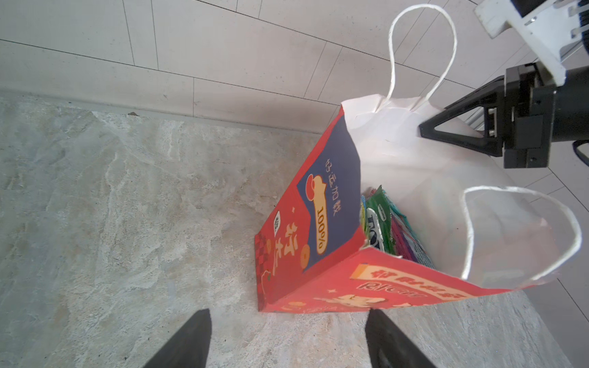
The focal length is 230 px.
Is the gap between the camera and the spot at [20, 145] smaller than 5 in?

nope

What's the camera's distance to the spot at [426, 141]?

about 10.8 in

Give an estimate of the distance between the spot at [119, 203] and the spot at [347, 110].

about 13.5 in

Let me know the depth of the spot at [347, 110].

about 8.3 in

how far away is the spot at [46, 173] from the camera in this shot

about 12.5 in

the camera and the spot at [119, 203] less than 6 in apart?

nope

From the viewpoint of this shot, is the spot at [160, 209] under 7 in away?

nope

Based on this photo, what's the distance between the spot at [20, 145] and the spot at [426, 141]?

about 22.0 in

